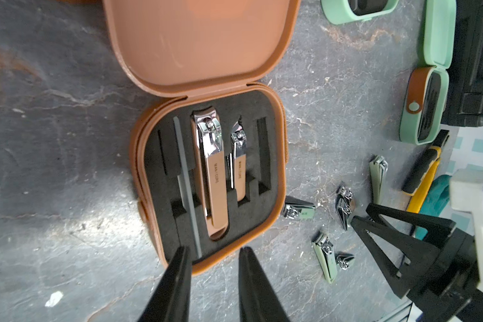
Query: Does reaching the black foam insert near <250, 106> mean moving the hand left or right?
Result: right
Query: What's the camera depth reading for the black foam insert near <250, 106>?
Result: 15cm
Query: From where the fingers are now, what move reaches the brown rounded-square hinged case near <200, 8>? Give all three directions.
Result: left by 1cm; up by 9cm; forward by 5cm
